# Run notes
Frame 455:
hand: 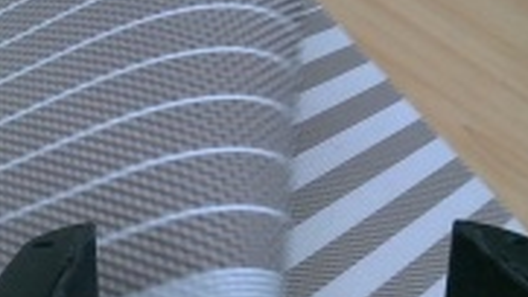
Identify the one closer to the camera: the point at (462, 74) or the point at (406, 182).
The point at (406, 182).

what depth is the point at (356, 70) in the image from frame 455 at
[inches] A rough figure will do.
11 inches.

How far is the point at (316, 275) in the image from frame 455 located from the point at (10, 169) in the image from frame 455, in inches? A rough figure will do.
4 inches.

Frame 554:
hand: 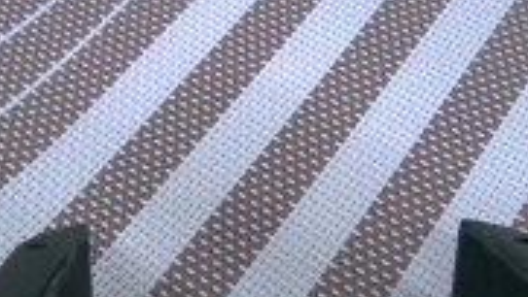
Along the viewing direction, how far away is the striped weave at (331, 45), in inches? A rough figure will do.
6 inches.

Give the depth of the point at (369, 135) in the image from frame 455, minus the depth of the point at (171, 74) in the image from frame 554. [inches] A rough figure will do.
5 inches.

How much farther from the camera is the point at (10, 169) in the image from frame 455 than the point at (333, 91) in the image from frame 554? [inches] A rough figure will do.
1 inch.

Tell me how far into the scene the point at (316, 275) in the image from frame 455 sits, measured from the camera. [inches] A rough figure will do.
8 inches.

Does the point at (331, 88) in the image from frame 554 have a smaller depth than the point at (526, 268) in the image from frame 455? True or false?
False.

